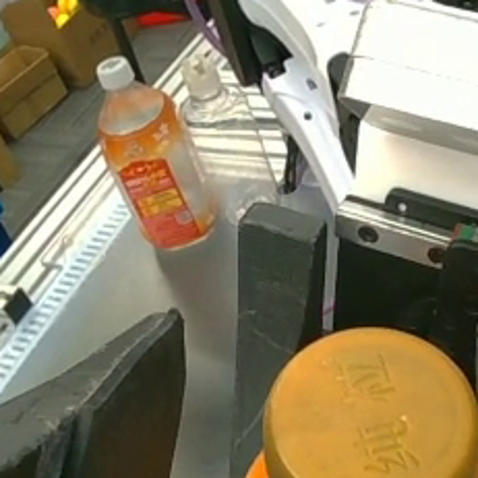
Query: Estimate how far the white cap seen at [114, 71] lies from the bottle seen at [152, 158] in the physical scene.
[a] 40 cm
[b] 86 cm
[c] 9 cm
[d] 18 cm
Result: [c] 9 cm
Query: Measure longest side of the bottle seen at [152, 158].
[a] 20 cm
[b] 12 cm
Result: [a] 20 cm
Query: Let's figure out how wide the bottle seen at [152, 158] is.
[a] 13 cm
[b] 8 cm
Result: [b] 8 cm
Query: What distance is the white cap seen at [114, 71] from the camera at?
[a] 13 cm
[b] 23 cm
[c] 74 cm
[d] 41 cm
Result: [c] 74 cm
